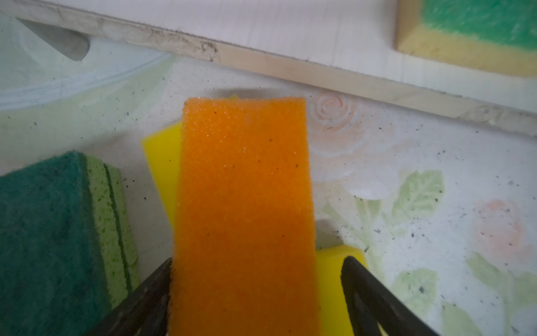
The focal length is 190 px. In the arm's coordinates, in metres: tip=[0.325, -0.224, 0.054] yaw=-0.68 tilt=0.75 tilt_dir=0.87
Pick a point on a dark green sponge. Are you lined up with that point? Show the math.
Dark green sponge: at (43, 232)
Where the gripper would land if it went straight down: (260, 271)
Error right in the image ≈ -0.113 m
Error up in the image ≈ 0.018 m
Image right, in the arm's axes = (cos(yaw), sin(yaw)) = (cos(-0.68), sin(-0.68)) = (0.778, -0.629)
Image up, in the arm's axes = (-sin(yaw), cos(yaw)) = (0.629, 0.778)
Move = error right × image right + error up × image up = -0.113 × (0.778, -0.629) + 0.018 × (0.629, 0.778) = (-0.077, 0.085) m
Target = tip + move = (0.325, -0.224) + (-0.077, 0.085) = (0.248, -0.139) m
Distance to move = √((-0.077)² + 0.085²) = 0.115 m
Lined up (within 0.02 m)? 0.115 ≥ 0.02, so no
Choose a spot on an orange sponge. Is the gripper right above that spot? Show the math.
Orange sponge: at (244, 203)
Where the gripper would land if it went straight down: (260, 271)
Error right in the image ≈ -0.009 m
Error up in the image ≈ 0.030 m
Image right, in the arm's axes = (cos(yaw), sin(yaw)) = (cos(-0.68), sin(-0.68)) = (0.778, -0.629)
Image up, in the arm's axes = (-sin(yaw), cos(yaw)) = (0.629, 0.778)
Move = error right × image right + error up × image up = -0.009 × (0.778, -0.629) + 0.030 × (0.629, 0.778) = (0.012, 0.029) m
Target = tip + move = (0.325, -0.224) + (0.012, 0.029) = (0.337, -0.195) m
Distance to move = √(0.012² + 0.029²) = 0.031 m
Lined up (within 0.02 m)? 0.031 ≥ 0.02, so no
